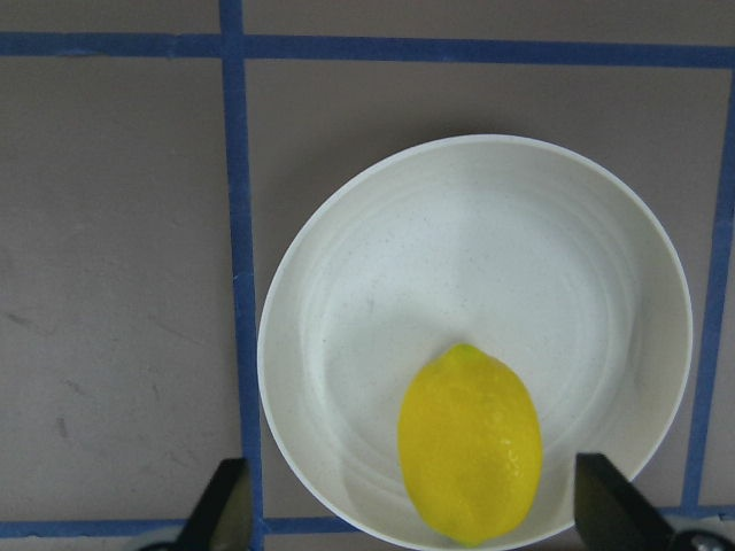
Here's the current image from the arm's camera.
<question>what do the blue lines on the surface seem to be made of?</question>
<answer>they look like strips of blue tape.</answer>
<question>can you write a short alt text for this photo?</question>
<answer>a yellow lemon sits in a round white dish between two dark gripper fingers, on a grey surface marked with blue lines.</answer>
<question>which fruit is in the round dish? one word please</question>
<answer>lemon</answer>
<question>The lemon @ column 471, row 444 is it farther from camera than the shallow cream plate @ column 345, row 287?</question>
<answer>No</answer>
